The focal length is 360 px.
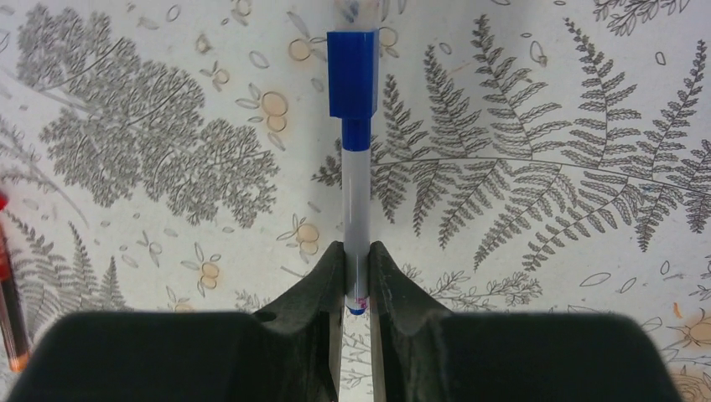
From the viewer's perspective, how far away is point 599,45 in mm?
123

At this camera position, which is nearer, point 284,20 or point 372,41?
point 372,41

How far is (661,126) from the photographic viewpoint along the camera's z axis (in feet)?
0.425

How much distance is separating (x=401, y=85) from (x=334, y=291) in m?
0.084

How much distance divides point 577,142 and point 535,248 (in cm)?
4.7

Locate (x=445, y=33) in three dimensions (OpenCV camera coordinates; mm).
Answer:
(31, -62, 130)

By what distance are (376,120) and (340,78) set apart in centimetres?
4.6

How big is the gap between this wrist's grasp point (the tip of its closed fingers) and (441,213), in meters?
0.040

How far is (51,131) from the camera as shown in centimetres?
17.3

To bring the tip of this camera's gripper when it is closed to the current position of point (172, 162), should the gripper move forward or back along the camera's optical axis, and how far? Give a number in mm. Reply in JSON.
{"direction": "forward", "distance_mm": 19}

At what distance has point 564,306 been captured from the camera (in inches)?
6.41

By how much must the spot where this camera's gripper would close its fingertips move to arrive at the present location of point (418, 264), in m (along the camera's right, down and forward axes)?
(0.028, 0.009, 0.018)

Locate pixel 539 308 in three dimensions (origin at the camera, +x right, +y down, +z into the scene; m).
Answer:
(0.083, 0.048, 0.165)

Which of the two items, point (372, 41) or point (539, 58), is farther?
point (539, 58)

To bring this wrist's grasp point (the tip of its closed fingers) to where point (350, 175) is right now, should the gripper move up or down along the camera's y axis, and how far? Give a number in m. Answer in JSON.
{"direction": "up", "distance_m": 0.028}

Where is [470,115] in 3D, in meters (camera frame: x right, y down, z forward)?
(0.043, -0.035, 0.139)

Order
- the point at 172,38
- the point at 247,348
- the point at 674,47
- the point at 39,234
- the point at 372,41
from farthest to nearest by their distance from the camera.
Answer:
the point at 39,234 > the point at 172,38 > the point at 674,47 > the point at 372,41 > the point at 247,348

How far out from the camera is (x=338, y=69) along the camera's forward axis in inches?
3.97

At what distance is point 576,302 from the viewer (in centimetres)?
16.1

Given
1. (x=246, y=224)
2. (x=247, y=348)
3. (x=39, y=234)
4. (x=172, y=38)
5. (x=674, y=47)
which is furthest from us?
(x=39, y=234)

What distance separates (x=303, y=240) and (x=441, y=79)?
0.093 m

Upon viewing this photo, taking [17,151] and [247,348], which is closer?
[247,348]

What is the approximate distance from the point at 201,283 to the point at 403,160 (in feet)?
0.417

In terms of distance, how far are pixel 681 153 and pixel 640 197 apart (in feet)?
0.065

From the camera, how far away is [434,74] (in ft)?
0.446

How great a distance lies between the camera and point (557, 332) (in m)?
0.033

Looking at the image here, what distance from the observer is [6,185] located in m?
0.191
